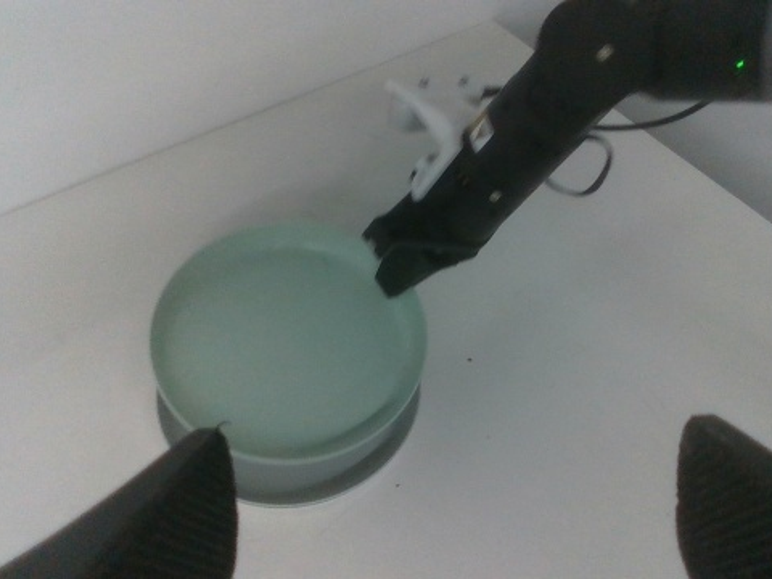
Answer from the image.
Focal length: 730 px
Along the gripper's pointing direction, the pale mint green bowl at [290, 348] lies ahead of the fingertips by 35 centimeters.
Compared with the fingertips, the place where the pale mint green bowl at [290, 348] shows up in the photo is higher.
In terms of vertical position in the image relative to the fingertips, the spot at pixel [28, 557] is further down.
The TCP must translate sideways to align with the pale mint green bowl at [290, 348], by 10 centimeters left.
